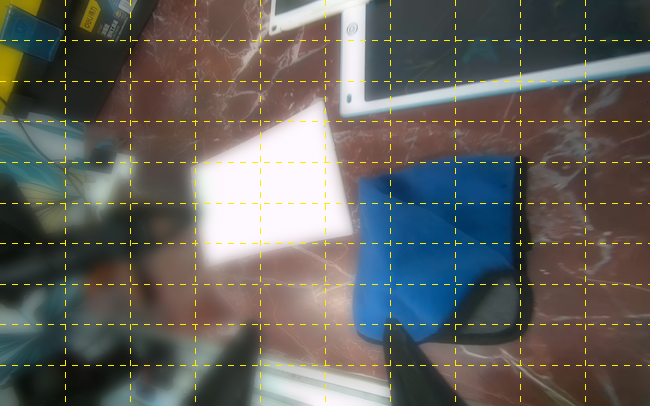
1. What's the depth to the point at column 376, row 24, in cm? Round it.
25 cm
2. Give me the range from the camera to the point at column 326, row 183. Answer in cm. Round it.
28 cm
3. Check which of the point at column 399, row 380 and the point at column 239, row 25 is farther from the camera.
the point at column 239, row 25
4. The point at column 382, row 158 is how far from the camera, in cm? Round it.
25 cm
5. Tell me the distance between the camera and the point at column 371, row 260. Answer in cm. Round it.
22 cm
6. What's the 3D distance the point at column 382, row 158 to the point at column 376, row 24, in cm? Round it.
14 cm
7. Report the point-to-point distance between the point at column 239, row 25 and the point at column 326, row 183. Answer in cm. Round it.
27 cm
